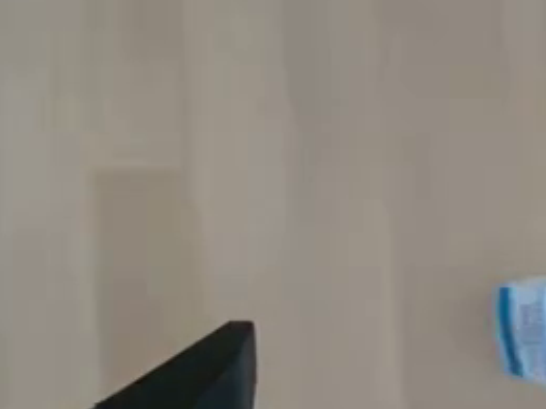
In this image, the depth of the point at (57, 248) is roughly 32.1 cm.
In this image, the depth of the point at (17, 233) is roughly 32.0 cm.
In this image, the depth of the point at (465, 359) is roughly 33.3 cm.
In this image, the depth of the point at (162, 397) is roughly 7.7 cm.
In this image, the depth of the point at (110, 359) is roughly 31.7 cm.
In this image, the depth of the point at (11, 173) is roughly 32.3 cm.
